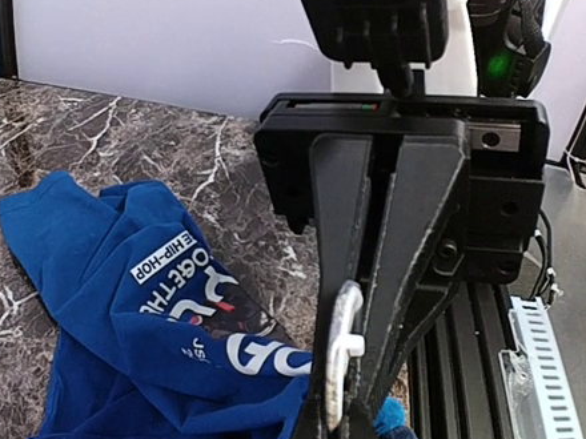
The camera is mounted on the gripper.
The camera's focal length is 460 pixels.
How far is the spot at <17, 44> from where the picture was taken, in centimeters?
67.6
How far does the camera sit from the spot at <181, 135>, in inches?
22.8
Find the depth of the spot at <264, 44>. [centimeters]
62.4
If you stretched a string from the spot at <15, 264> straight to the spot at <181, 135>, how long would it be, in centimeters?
28.3
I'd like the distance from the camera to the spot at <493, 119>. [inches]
5.5
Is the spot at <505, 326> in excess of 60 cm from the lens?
no
